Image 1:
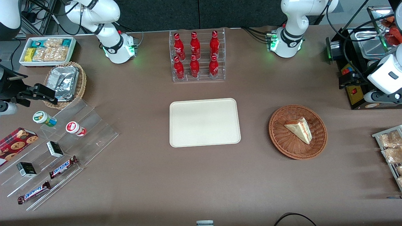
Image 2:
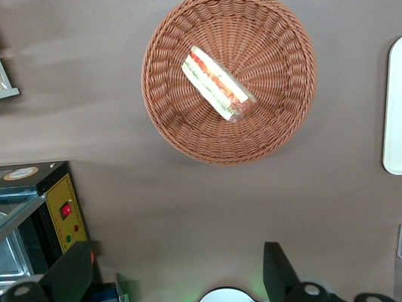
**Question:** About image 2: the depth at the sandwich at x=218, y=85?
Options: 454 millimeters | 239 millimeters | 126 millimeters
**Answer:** 454 millimeters

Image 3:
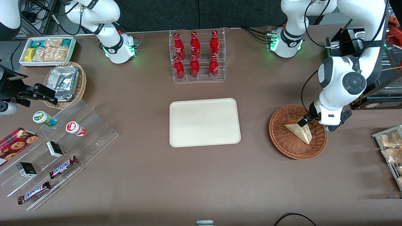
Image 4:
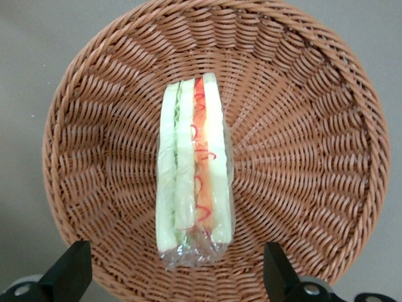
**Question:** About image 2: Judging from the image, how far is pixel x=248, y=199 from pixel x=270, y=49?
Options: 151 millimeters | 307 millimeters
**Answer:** 307 millimeters

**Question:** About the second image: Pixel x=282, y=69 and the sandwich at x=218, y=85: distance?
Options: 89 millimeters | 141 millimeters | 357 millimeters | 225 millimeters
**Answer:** 141 millimeters

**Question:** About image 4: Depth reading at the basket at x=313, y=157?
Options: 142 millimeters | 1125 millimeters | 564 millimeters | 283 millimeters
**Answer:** 283 millimeters

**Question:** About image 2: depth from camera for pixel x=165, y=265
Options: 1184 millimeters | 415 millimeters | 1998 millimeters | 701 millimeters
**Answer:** 701 millimeters

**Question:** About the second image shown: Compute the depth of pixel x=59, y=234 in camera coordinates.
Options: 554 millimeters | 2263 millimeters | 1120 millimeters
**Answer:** 554 millimeters

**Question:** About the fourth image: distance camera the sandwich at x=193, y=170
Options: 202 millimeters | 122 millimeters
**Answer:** 202 millimeters

